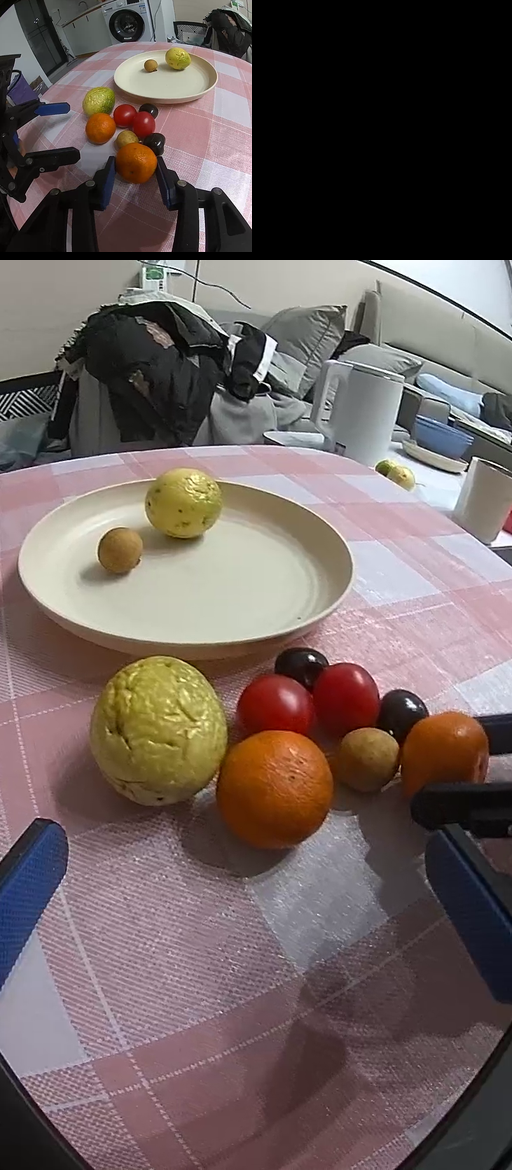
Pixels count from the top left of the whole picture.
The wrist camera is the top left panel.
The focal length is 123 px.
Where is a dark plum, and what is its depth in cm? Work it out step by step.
Location: (154, 143)
Edges: (148, 135), (164, 149)
Size in the image = √((164 − 148)² + (149 − 135)²) = 21 px
Real size ≈ 2.2 cm
Depth = focal length × real size / size in the image = 123 × 2.2 / 21 = 12.9 cm
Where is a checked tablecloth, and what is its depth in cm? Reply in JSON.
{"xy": [229, 152], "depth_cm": 11.8}
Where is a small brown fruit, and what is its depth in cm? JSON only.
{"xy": [127, 139], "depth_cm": 13.1}
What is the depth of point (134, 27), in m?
1.124
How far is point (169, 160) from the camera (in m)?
0.130
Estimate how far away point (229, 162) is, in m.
0.111
